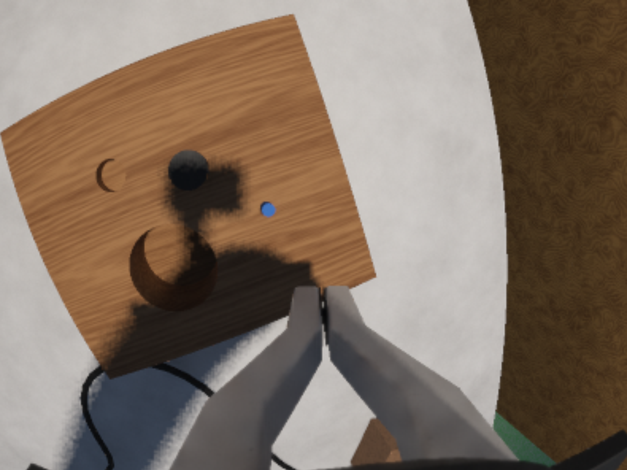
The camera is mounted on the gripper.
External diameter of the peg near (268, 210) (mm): 7
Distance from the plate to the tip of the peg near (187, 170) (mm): 13
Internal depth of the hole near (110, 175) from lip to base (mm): 10
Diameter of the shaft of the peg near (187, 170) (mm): 19
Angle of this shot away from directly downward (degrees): 20
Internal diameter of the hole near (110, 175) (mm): 17
